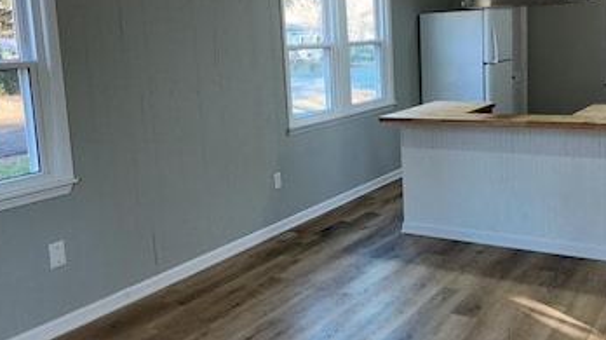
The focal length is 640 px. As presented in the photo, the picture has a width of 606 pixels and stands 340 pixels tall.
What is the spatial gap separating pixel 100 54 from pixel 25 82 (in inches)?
16.7

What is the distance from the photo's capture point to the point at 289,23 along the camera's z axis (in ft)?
16.2

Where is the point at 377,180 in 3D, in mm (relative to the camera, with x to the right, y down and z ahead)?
(709, 96, 6091)

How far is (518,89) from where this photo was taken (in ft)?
22.1

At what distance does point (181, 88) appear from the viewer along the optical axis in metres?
4.02

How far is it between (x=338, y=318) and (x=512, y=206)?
1.52 meters

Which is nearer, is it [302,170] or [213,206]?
[213,206]

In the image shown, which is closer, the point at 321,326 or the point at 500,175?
the point at 321,326

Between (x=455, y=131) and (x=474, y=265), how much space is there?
0.91 m

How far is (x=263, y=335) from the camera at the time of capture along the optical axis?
129 inches

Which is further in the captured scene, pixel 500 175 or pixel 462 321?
pixel 500 175

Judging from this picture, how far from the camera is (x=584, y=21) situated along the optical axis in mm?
6781

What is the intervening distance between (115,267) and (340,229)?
1.74 metres

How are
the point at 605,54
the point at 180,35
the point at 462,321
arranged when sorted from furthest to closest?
1. the point at 605,54
2. the point at 180,35
3. the point at 462,321

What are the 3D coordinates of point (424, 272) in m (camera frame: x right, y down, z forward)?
(0.74, 0.62, 3.91)

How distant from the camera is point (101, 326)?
3552 millimetres

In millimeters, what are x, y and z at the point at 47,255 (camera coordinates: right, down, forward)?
(-1270, 421, 3407)

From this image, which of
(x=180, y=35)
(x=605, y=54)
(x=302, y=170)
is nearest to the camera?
(x=180, y=35)

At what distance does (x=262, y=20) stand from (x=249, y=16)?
135mm

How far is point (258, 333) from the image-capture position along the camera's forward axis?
329 centimetres

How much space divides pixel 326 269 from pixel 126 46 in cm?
178

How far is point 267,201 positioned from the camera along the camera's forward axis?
478 centimetres

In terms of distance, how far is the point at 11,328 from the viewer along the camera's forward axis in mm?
3290
